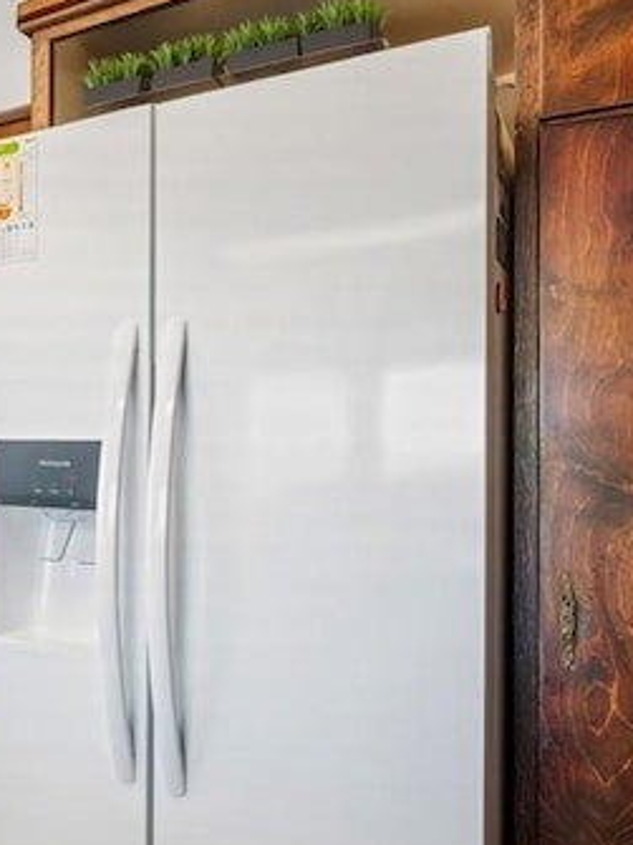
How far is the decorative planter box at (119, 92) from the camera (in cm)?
155.5
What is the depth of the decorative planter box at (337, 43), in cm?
133.1
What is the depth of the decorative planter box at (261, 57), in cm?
139.1
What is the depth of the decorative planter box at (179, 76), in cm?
148.3
